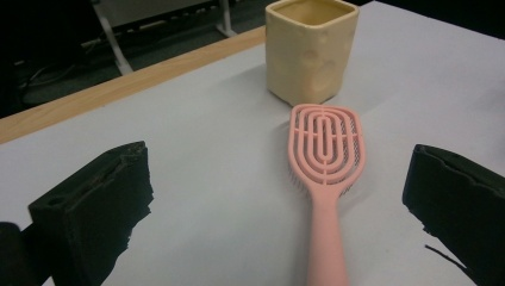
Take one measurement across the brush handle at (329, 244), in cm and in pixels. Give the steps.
Physical size ≈ 2.3 cm
Edge pixels: (310, 244), (341, 244)
Size in pixels = 341 − 310 = 31 px
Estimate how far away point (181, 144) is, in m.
0.304
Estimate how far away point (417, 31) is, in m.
0.471
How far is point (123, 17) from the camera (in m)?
1.474
